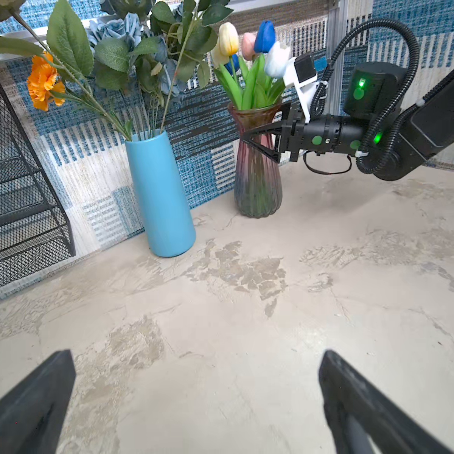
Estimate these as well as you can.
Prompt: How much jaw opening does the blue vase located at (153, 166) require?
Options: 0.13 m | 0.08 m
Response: 0.08 m

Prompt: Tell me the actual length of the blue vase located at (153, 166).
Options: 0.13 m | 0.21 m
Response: 0.21 m

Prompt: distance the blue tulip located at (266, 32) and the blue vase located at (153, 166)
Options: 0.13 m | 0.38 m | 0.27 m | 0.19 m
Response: 0.27 m

